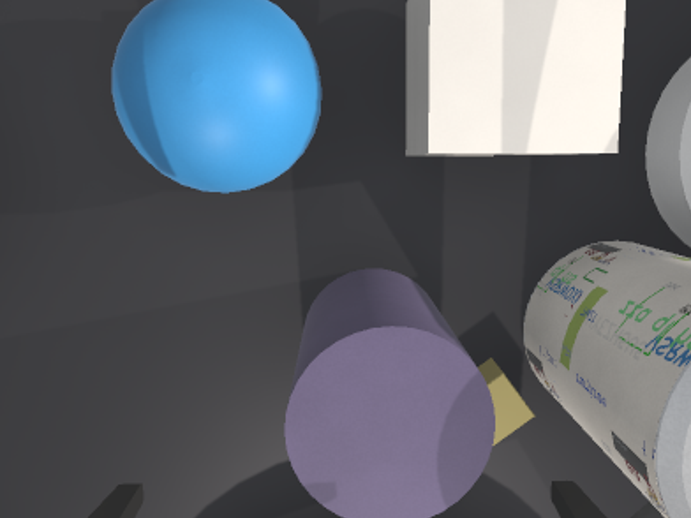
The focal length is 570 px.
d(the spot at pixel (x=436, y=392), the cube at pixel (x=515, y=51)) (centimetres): 10
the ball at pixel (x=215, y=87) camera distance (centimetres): 16
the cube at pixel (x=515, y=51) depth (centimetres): 17
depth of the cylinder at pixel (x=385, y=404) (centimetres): 16
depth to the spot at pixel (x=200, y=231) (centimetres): 23
